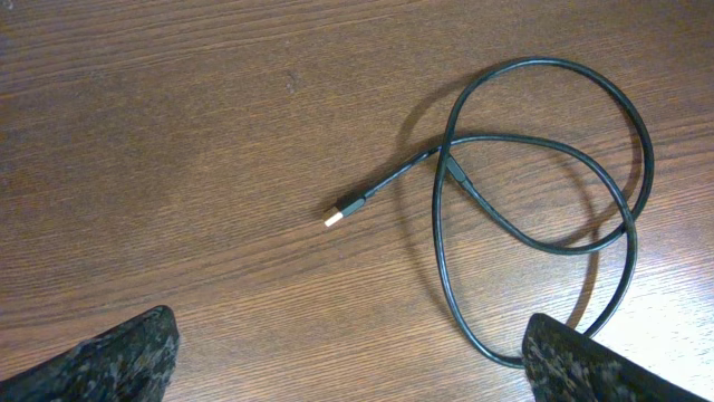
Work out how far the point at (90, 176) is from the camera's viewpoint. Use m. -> About 0.252 m.
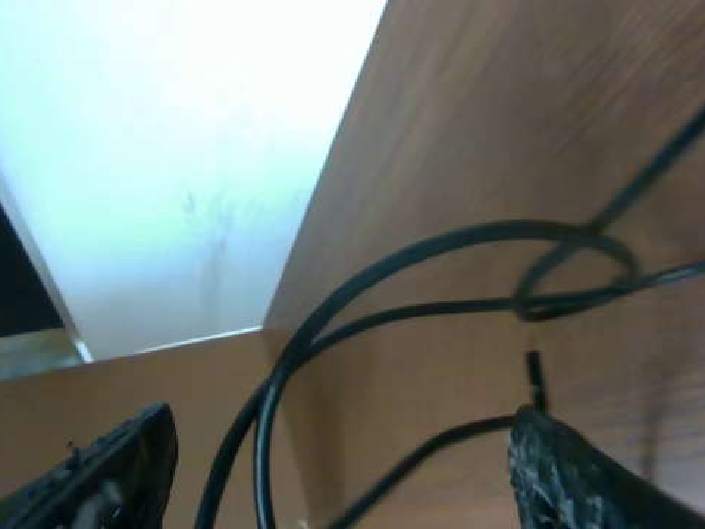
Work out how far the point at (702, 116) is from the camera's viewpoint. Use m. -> About 0.220 m.
